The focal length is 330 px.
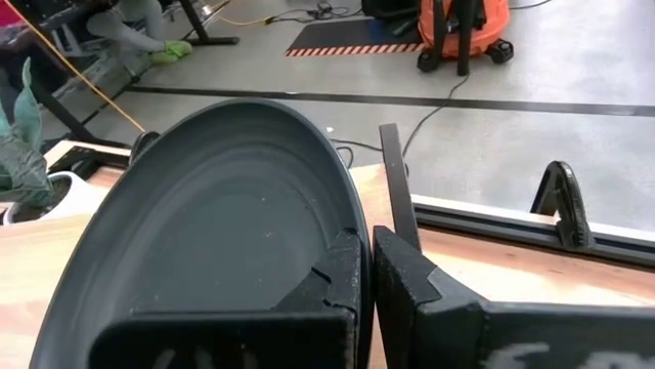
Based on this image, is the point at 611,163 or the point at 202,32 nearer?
the point at 611,163

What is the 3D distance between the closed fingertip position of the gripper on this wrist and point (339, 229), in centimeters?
2.1

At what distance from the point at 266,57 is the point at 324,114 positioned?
3.093 ft

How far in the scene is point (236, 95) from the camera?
226.0cm

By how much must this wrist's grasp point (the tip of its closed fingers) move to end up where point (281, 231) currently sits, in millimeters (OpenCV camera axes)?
(-34, 2, 38)

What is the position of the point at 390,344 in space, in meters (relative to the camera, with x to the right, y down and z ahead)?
(0.013, 0.038, 0.079)

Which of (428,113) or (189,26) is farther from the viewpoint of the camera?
(189,26)

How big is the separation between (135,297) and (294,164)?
10.4 cm

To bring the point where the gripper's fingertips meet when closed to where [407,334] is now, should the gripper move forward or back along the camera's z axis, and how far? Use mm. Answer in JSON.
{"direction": "back", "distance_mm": 43}

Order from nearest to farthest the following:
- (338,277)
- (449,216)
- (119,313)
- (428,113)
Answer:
(338,277) < (119,313) < (449,216) < (428,113)

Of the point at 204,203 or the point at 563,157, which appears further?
the point at 563,157

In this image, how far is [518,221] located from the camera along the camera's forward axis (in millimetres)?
328

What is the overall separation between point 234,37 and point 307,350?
10.469 feet

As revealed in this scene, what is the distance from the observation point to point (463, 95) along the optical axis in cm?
174.3

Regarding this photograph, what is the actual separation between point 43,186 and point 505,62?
2049 millimetres

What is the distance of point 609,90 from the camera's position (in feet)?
5.060

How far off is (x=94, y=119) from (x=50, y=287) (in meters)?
2.839

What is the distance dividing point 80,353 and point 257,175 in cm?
11.7

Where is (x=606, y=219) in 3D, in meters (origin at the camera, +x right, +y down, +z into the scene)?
(0.943, 0.121, 1.146)

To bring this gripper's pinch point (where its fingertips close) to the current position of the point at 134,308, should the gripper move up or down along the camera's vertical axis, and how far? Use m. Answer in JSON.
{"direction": "down", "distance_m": 0.042}

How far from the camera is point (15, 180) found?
1.260 ft

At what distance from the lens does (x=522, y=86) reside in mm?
1686

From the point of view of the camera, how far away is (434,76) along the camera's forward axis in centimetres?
190.1

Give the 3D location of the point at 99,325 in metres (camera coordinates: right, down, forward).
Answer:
(-0.116, 0.069, 0.162)

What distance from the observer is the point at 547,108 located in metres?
1.556

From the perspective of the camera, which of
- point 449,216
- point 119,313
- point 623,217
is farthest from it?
point 623,217

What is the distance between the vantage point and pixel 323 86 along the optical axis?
2.100 m
